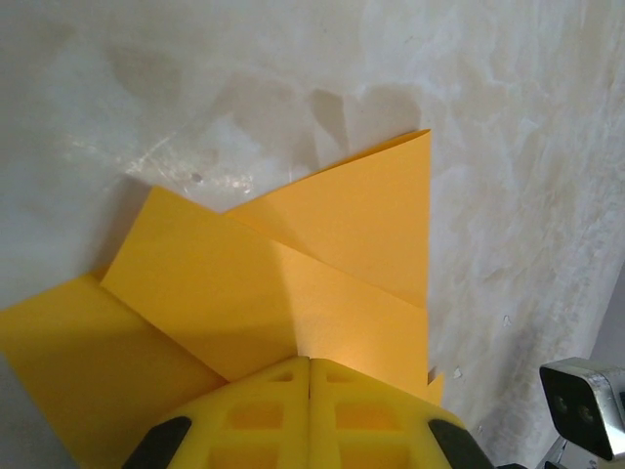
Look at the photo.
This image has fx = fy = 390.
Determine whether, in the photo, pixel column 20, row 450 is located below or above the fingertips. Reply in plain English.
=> In the photo, pixel column 20, row 450 is below the fingertips.
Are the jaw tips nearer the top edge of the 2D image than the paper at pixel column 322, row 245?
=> No.
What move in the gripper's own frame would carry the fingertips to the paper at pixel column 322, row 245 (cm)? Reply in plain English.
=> Go 0 cm to the right, 3 cm up and 1 cm forward.
